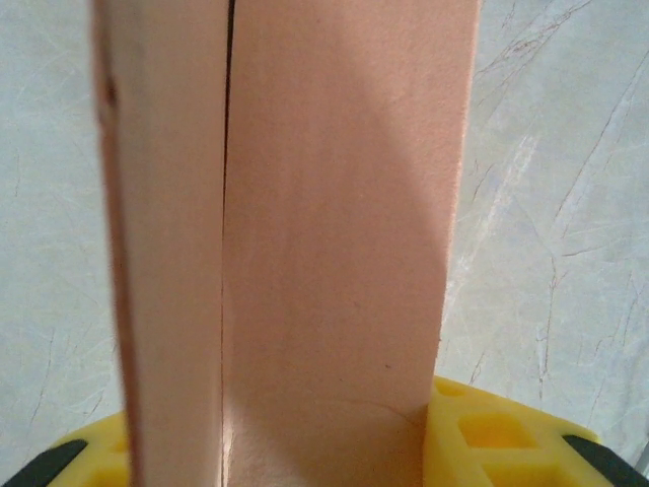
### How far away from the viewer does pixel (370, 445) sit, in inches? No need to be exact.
3 inches

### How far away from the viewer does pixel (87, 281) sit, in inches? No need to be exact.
7 inches

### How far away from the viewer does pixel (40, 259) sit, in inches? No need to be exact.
6 inches

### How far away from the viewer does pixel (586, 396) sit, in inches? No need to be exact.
7 inches

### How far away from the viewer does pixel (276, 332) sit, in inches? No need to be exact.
3 inches

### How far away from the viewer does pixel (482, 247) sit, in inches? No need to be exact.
7 inches

